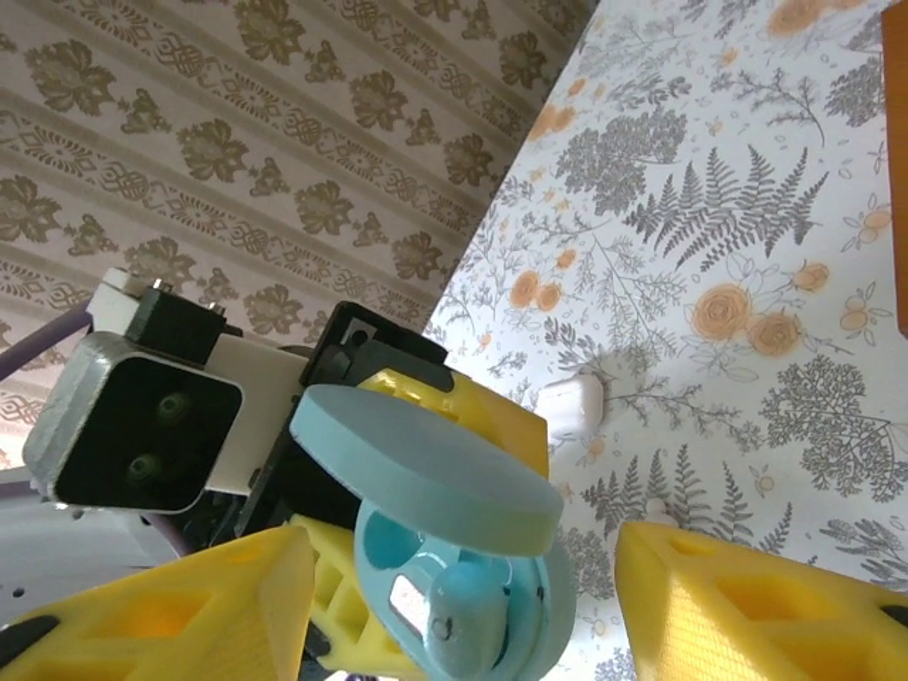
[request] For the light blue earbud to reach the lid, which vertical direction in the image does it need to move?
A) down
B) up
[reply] B)
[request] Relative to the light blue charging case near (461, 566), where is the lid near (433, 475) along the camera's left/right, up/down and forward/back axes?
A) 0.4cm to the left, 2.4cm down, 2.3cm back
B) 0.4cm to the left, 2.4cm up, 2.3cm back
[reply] B)
